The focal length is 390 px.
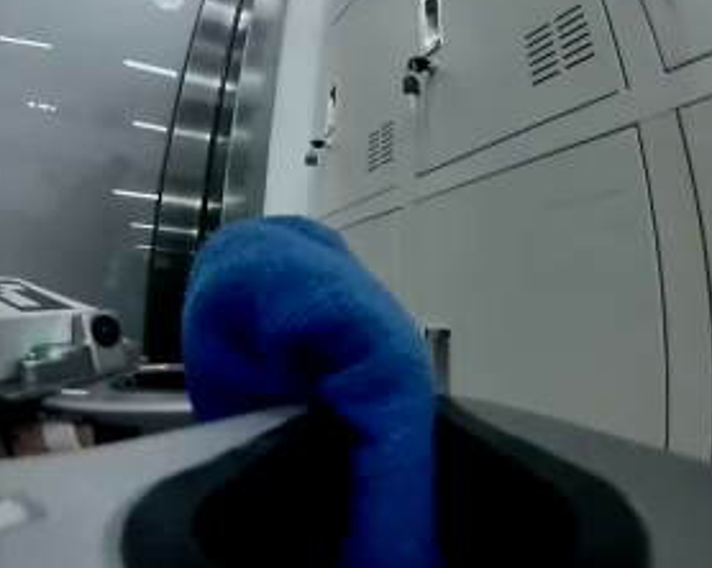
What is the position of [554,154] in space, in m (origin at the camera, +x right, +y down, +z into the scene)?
(0.167, -0.105, 0.287)

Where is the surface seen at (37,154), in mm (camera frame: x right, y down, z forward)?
(-707, -249, 694)

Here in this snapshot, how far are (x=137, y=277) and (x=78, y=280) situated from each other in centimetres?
12.7

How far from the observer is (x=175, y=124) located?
80.3 cm

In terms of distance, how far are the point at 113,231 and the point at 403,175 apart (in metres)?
0.65

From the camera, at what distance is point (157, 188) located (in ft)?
2.60

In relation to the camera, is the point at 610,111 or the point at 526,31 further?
the point at 526,31

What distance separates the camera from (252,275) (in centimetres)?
9.7

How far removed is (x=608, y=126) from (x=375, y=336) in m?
0.27

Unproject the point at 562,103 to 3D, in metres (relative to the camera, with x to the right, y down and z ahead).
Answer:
(0.177, -0.150, 0.278)

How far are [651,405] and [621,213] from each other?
0.449ft

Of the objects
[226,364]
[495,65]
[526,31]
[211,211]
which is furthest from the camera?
[211,211]

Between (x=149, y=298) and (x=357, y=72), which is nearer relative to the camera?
(x=357, y=72)

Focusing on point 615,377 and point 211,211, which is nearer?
point 615,377

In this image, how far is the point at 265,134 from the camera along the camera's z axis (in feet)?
2.29

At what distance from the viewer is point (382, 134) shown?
522mm

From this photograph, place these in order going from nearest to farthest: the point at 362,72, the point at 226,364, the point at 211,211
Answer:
the point at 226,364 < the point at 362,72 < the point at 211,211

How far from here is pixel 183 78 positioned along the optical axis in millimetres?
809

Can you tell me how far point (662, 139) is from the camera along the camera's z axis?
0.21m

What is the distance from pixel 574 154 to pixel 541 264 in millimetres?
96

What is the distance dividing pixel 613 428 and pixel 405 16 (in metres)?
0.57

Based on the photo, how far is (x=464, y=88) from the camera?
1.245 feet

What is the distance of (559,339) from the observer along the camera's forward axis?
285 mm
